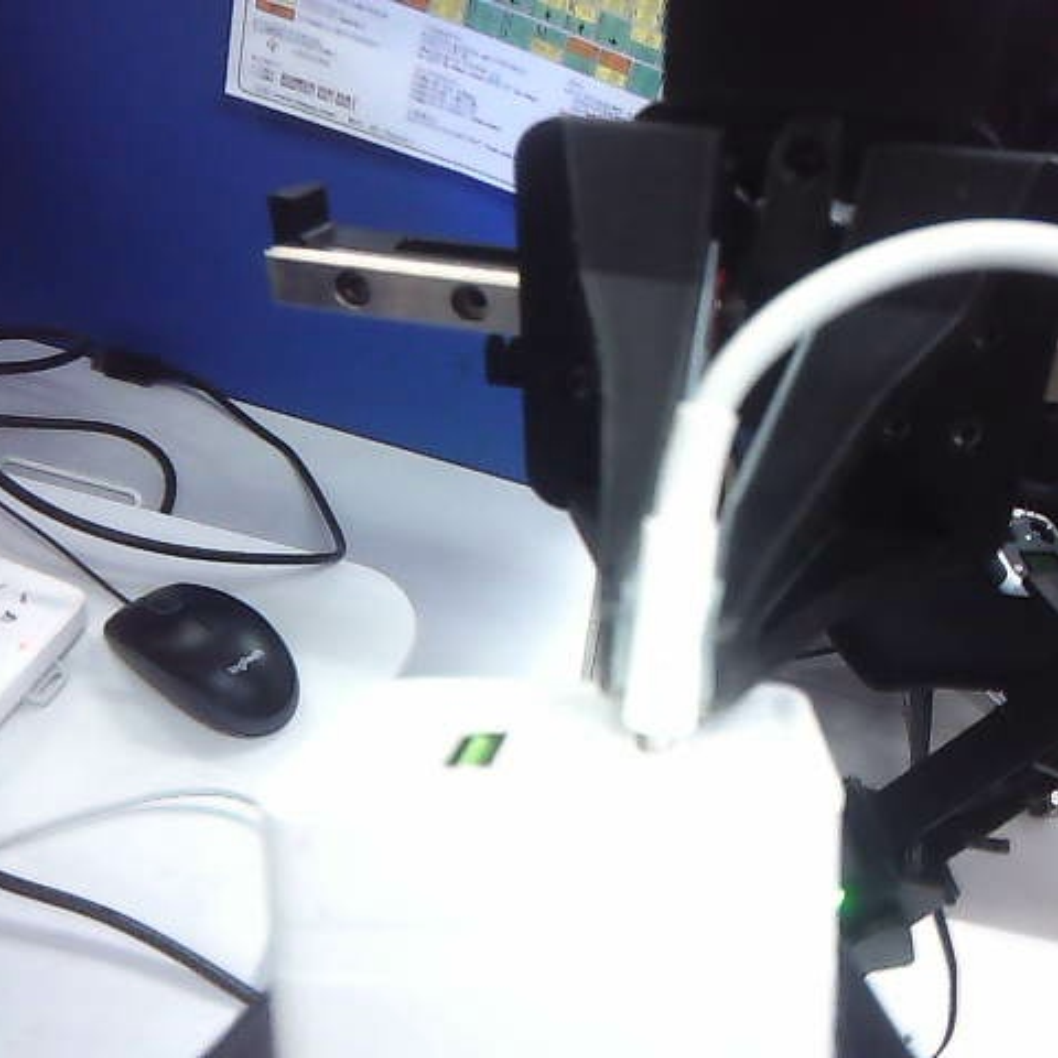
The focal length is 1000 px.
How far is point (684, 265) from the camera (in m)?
0.128
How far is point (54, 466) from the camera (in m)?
0.669
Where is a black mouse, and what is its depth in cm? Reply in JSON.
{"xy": [201, 655], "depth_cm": 51.7}
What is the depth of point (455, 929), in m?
0.073
